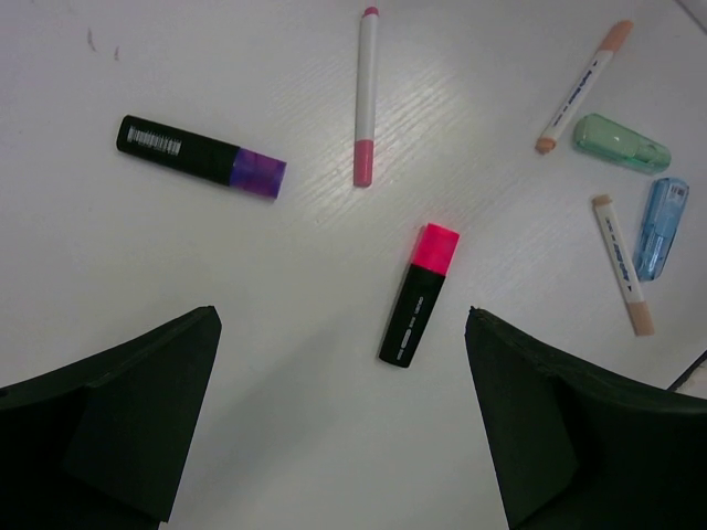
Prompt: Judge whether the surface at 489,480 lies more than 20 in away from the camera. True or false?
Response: False

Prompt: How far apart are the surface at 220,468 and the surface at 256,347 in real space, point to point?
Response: Around 3.5 in, point to point.

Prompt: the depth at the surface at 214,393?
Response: It's roughly 11.7 in from the lens.

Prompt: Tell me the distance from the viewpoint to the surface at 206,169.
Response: 10.9 in from the camera.

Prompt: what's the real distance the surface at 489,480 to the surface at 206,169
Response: Around 12.3 in, point to point.

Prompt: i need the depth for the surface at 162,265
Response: Maybe 11.3 in.

